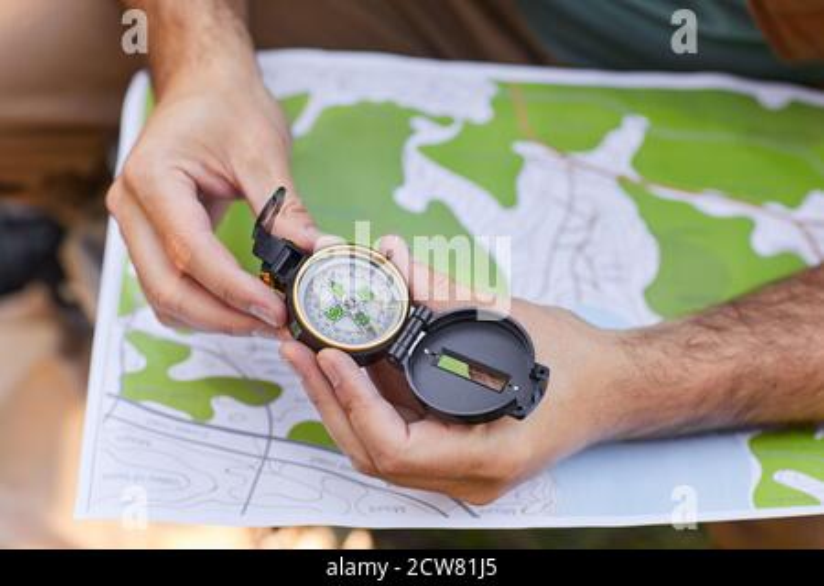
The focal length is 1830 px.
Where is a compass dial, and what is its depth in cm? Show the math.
Location: (350, 297)
Edge pixels: (297, 277), (403, 317)
Size in pixels = √((403 - 297)² + (317 - 277)²) = 113 px
Physical size ≈ 4.6 cm
Depth = focal length × physical size / size in pixels = 1830 × 4.6 / 113 = 74.5 cm
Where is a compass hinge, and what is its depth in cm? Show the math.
Location: (409, 334)
Edge pixels: (392, 363), (427, 308)
Size in pixels = √((427 - 392)² + (363 - 308)²) = 65 px
Physical size ≈ 2.6 cm
Depth = focal length × physical size / size in pixels = 1830 × 2.6 / 65 = 73.2 cm
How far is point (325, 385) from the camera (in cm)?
73.2
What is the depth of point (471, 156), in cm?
90.0
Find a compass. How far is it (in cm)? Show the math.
Location: (400, 326)
Edge pixels: (253, 249), (539, 400)
Size in pixels = √((539 - 253)² + (400 - 249)²) = 323 px
Physical size ≈ 13.1 cm
Depth = focal length × physical size / size in pixels = 1830 × 13.1 / 323 = 74.2 cm
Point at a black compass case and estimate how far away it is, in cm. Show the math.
Location: (469, 365)
Edge pixels: (396, 339), (544, 389)
Size in pixels = √((544 - 396)² + (389 - 339)²) = 156 px
Physical size ≈ 6.3 cm
Depth = focal length × physical size / size in pixels = 1830 × 6.3 / 156 = 73.9 cm
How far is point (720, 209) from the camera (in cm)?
88.7
